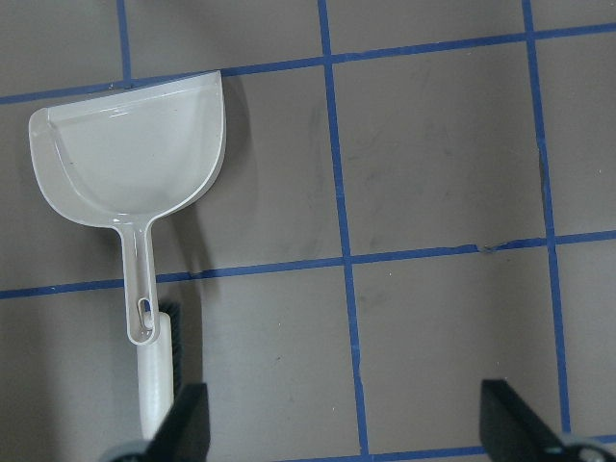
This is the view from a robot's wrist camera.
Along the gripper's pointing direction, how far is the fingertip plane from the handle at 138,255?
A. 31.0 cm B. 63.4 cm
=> A.
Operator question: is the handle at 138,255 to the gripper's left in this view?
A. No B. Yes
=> B.
